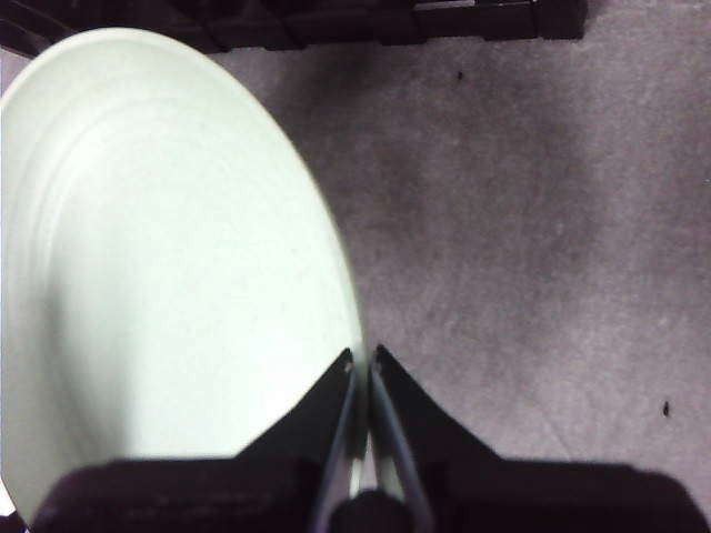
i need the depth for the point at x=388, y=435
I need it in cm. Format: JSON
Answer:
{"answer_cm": 9.4}
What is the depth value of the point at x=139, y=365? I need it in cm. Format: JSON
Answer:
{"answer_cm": 20.1}
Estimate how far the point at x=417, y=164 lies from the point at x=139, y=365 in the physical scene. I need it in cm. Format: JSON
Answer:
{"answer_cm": 15.5}
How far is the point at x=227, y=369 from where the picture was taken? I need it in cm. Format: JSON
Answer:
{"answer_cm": 17.7}
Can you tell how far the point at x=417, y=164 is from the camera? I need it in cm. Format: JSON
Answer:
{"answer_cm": 24.9}
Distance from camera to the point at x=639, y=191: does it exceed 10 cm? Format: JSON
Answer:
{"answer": true}
